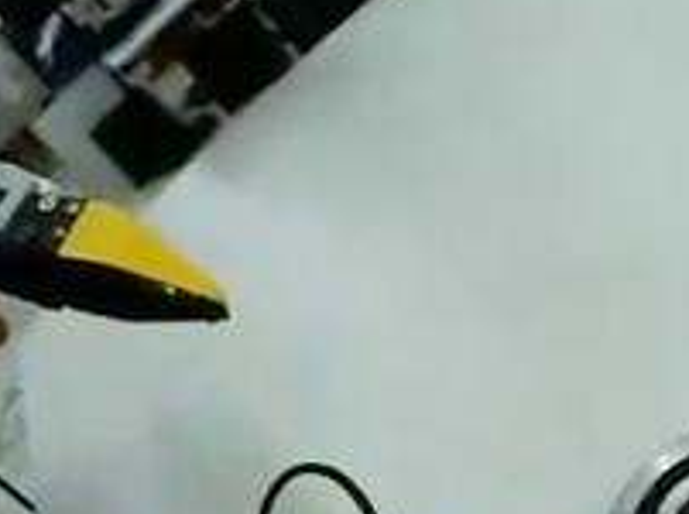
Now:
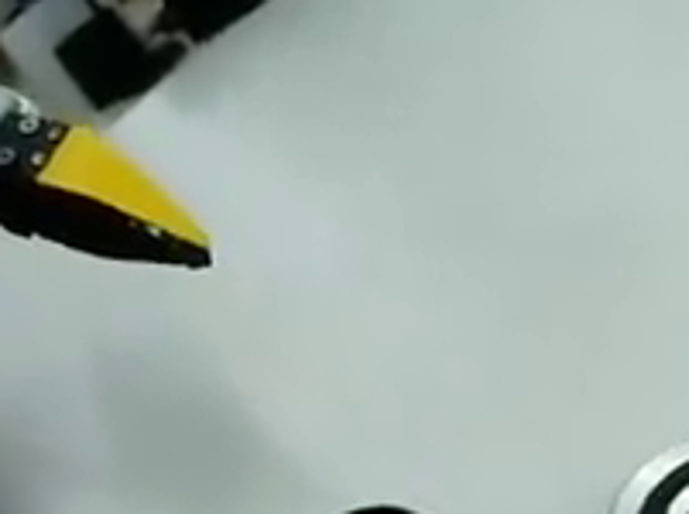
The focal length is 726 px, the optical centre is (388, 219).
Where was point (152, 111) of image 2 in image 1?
[188, 184]
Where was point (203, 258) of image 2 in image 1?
[220, 312]
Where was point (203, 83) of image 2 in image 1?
[235, 153]
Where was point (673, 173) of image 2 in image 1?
[665, 193]
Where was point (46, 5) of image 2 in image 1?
[76, 89]
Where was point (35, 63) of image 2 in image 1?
[72, 147]
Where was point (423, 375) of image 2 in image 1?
[444, 409]
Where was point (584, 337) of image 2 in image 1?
[588, 358]
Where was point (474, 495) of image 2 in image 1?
[492, 512]
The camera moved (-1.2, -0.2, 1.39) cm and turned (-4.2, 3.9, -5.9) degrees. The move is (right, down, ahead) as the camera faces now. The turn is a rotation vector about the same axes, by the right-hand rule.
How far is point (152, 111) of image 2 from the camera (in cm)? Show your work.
In image 1: (188, 184)
Lens distortion: too large to triangulate
Depth ≈ 48.8 cm
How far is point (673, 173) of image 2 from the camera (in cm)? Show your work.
In image 1: (665, 193)
Lens distortion: too large to triangulate
Depth ≈ 19.9 cm
